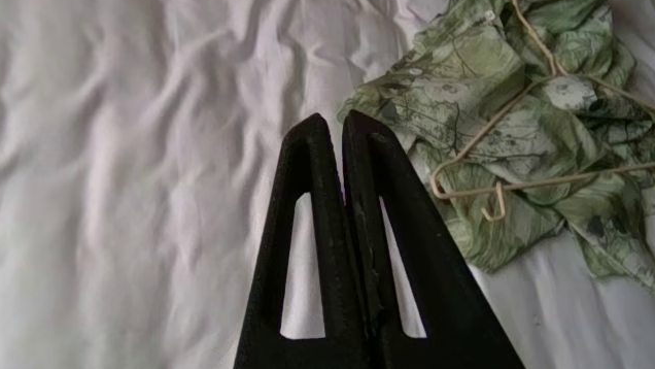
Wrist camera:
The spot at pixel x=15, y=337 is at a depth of 421mm.
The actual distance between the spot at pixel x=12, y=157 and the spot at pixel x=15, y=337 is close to 136mm.
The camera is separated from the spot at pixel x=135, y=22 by 571mm.
